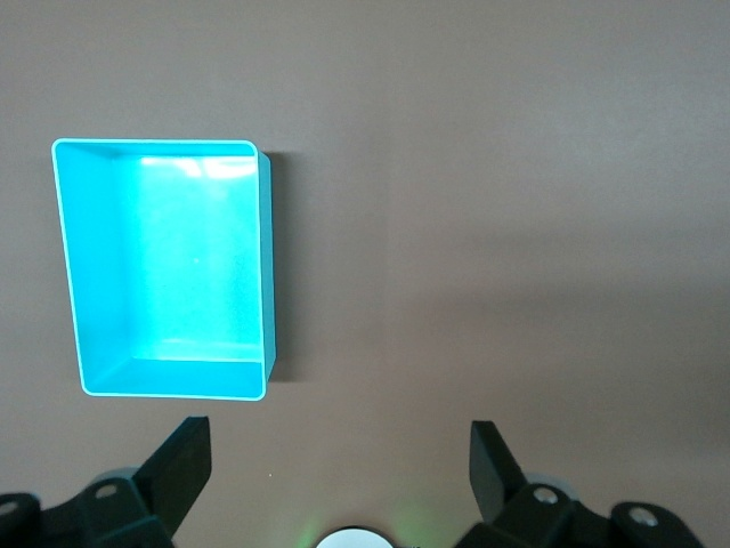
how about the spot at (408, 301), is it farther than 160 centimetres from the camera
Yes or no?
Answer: no
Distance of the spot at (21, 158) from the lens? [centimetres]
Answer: Around 60.8 centimetres.
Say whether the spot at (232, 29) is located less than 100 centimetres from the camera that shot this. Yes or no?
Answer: yes
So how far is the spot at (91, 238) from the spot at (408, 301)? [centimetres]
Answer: Best guess: 43.3 centimetres.
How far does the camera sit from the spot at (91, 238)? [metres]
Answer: Estimated at 0.571 metres.
